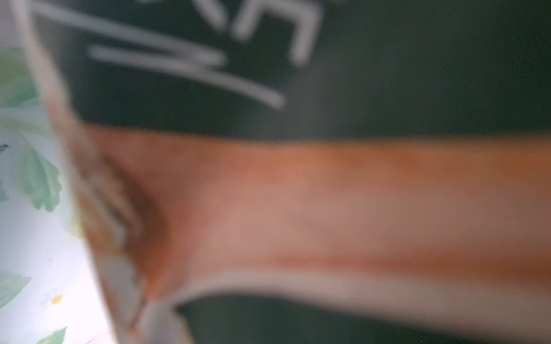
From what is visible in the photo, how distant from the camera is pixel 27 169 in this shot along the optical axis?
0.643ft

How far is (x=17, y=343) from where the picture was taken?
0.234 metres

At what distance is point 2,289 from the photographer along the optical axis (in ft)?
0.692

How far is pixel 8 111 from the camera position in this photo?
17.5cm

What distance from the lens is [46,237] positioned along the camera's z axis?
0.733ft

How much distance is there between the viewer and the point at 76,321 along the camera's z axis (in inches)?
10.84

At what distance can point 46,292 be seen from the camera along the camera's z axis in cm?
24.0

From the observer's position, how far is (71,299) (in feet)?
0.858
